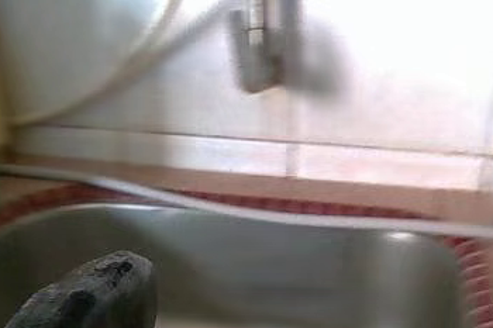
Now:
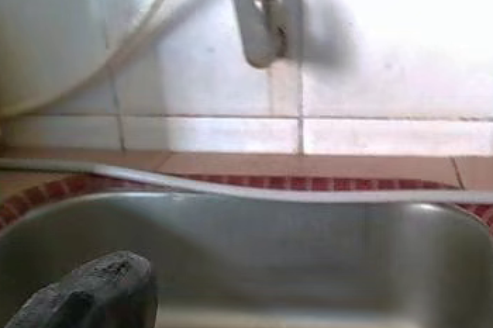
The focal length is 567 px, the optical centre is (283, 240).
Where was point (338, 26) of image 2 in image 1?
[332, 58]
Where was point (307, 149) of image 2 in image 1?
[298, 174]
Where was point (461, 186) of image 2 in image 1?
[442, 218]
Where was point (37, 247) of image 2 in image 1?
[29, 250]
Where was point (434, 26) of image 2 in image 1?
[424, 62]
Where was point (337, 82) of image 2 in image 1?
[329, 111]
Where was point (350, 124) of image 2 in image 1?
[340, 152]
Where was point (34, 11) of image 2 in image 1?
[47, 28]
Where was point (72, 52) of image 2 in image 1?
[80, 68]
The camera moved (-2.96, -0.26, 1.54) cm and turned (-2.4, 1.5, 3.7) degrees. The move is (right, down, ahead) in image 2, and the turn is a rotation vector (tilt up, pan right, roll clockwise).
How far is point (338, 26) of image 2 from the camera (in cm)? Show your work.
In image 1: (332, 58)
Lens distortion: small
Corrected for the turn = (332, 58) rotated by (2.4, -1.5, -3.7) degrees = (305, 29)
Disparity in x = 305 - 338 = -33 px
Pixels from centre = 305 - 283 = 22 px
Depth = (focal length × move right - pixels from centre × move ahead) / disparity = (567 × (-2.96) - 22 × 1.54) / (-33) = (-1678.32 - 33.88) / (-33) = -1712.2 / (-33) = 51.9 cm
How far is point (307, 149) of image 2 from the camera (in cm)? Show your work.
In image 1: (298, 174)
Lens distortion: small
Corrected for the turn = (298, 174) rotated by (2.4, -1.5, -3.7) degrees = (278, 149)
Disparity in x = 278 - 307 = -29 px
Pixels from centre = 278 - 283 = -5 px
Depth = (focal length × move right - pixels from centre × move ahead) / disparity = (567 × (-2.96) - (-5) × 1.54) / (-29) = (-1678.32 - (-7.7)) / (-29) = -1670.62 / (-29) = 57.6 cm
